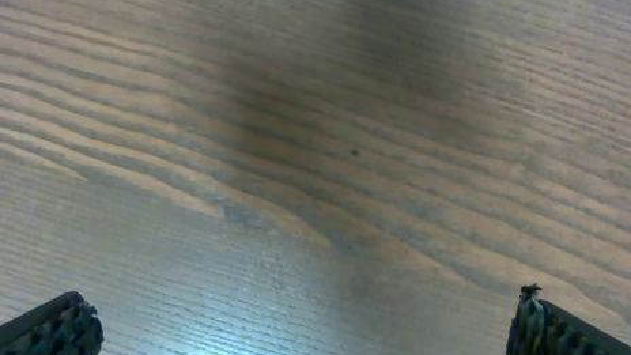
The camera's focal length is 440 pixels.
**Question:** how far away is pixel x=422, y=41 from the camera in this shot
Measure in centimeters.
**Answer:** 25.0cm, roughly.

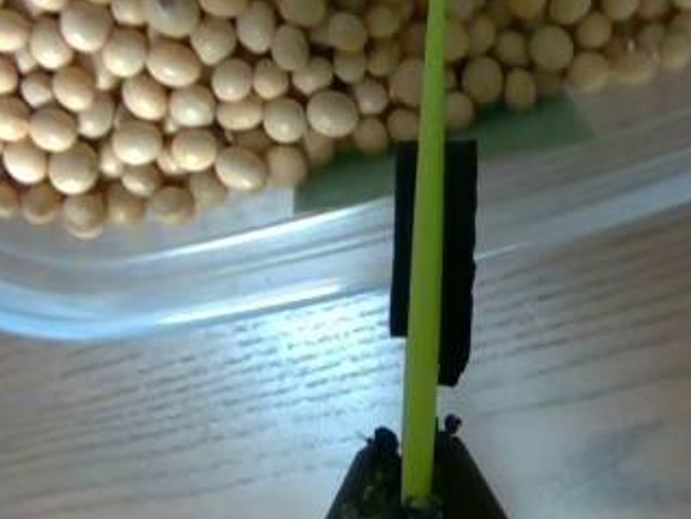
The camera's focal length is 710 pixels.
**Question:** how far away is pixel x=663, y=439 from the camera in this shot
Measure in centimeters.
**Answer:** 22.1cm, roughly.

